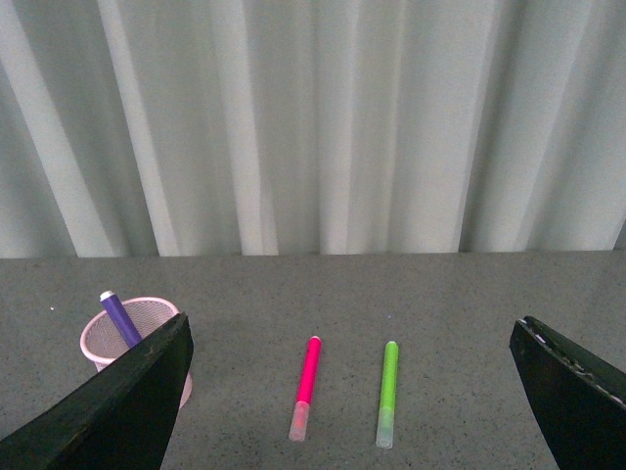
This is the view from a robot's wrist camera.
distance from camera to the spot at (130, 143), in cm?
About 62.4 cm

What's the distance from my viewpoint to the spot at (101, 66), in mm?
About 563 mm

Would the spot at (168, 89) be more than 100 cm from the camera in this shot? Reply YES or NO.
NO

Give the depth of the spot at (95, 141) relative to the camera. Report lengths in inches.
About 23.9 in

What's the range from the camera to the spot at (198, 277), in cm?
About 62.1 cm

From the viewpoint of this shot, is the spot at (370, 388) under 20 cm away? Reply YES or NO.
NO

